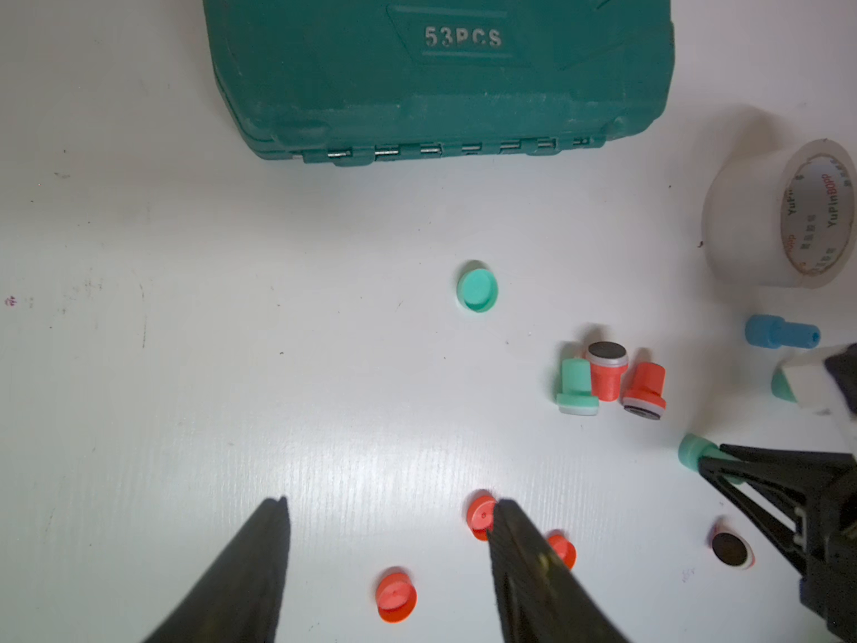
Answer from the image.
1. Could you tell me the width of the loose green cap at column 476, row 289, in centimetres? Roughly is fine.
3 cm
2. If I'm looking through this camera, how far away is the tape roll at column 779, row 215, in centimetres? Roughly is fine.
25 cm
